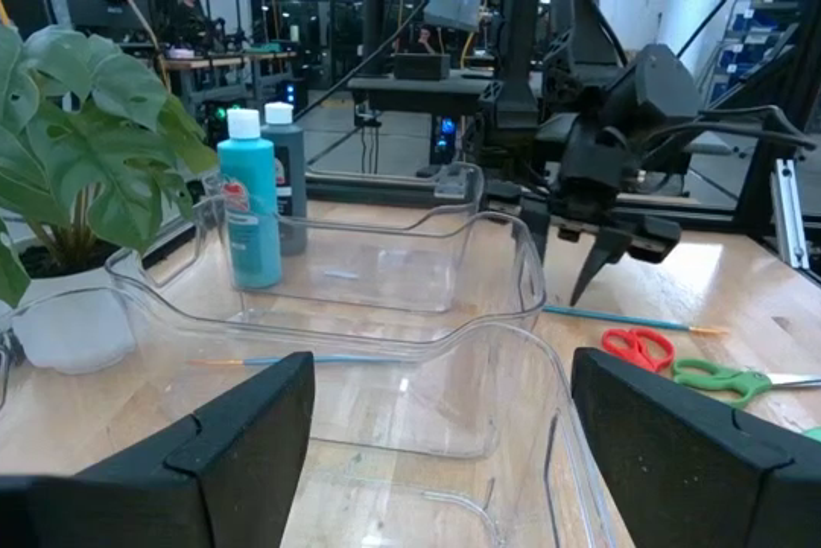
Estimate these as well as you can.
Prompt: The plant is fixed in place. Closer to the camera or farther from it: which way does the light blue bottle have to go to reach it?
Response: closer

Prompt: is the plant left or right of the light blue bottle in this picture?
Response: left

